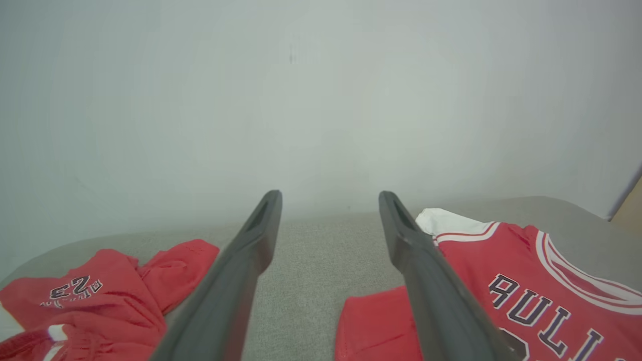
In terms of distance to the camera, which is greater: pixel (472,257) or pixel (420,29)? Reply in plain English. Between pixel (472,257) and pixel (420,29), the more distant from the lens is pixel (420,29).
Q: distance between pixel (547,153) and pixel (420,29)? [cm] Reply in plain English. Between pixel (547,153) and pixel (420,29), the distance is 61.1cm.
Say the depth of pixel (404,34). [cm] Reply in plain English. Pixel (404,34) is at a depth of 48.2cm.
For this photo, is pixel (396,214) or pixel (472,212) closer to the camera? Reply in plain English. Out of pixel (396,214) and pixel (472,212), closest to the camera is pixel (396,214).
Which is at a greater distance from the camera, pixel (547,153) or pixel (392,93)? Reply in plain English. Of the two, pixel (547,153) and pixel (392,93), the farther is pixel (547,153).
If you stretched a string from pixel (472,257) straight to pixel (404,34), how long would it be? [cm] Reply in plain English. Taking depth into account, pixel (472,257) and pixel (404,34) are 43.8cm apart.
